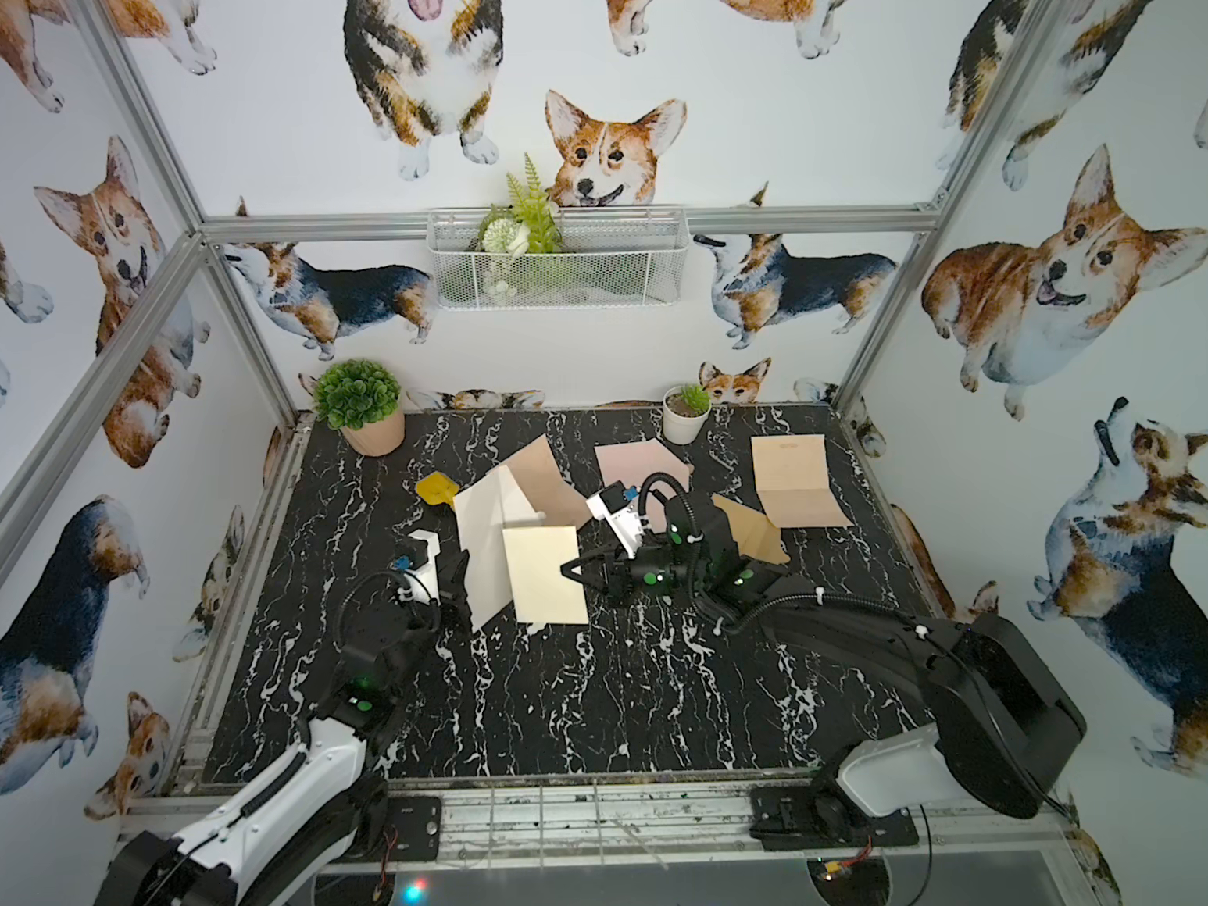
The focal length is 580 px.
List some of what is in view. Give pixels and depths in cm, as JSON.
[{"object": "small plant in white pot", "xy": [686, 407], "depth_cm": 113.1}, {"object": "green plant in terracotta pot", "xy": [359, 399], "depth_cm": 103.6}]
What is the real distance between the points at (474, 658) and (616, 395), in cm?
63.6
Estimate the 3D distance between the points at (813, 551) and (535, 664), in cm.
52.5
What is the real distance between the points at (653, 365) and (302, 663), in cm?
84.8
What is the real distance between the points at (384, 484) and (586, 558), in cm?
51.5
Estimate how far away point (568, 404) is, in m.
1.28
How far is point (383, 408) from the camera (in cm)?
105.8
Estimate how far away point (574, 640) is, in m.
0.92
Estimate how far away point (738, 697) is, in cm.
86.7
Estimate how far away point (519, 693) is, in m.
0.87
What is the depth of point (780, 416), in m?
1.24
